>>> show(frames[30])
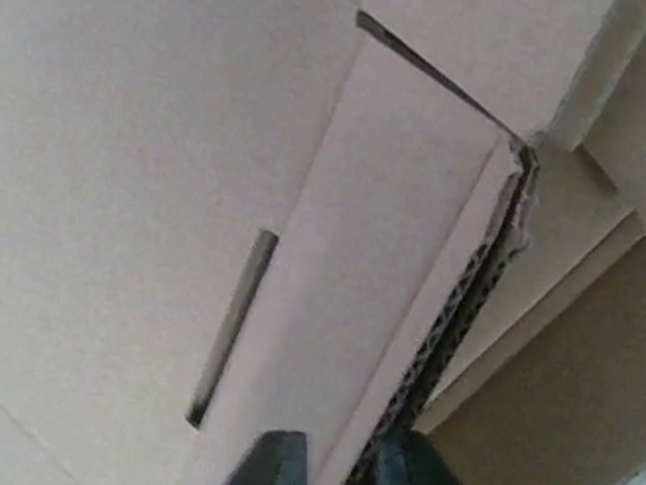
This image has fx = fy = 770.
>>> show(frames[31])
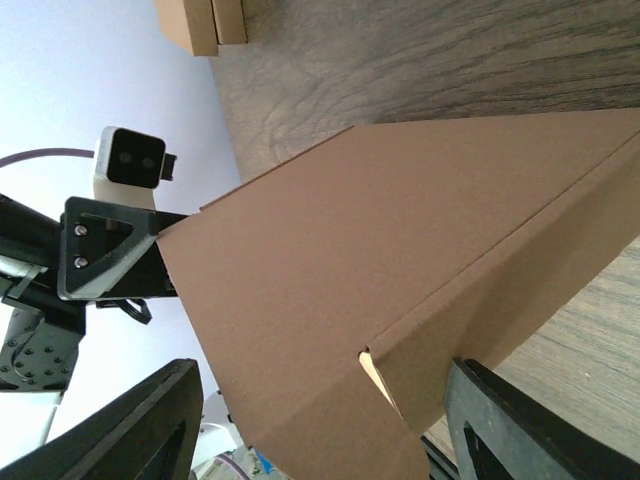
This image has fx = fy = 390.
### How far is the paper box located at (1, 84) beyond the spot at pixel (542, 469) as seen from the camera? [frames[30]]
0.060 m

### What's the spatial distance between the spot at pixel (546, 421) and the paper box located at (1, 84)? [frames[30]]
0.134 m

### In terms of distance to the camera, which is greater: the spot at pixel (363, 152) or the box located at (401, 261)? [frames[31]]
the spot at pixel (363, 152)

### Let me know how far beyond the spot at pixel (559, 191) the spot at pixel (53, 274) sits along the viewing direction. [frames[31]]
0.236 m

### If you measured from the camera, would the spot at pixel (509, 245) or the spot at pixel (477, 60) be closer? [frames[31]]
the spot at pixel (509, 245)

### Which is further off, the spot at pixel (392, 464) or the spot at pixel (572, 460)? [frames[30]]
the spot at pixel (572, 460)

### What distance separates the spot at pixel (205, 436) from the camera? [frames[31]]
0.486 m

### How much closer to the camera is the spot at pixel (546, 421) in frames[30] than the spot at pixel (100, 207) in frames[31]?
0.134 m

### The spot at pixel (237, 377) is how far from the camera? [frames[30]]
0.151 m

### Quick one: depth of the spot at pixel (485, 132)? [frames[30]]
0.103 m

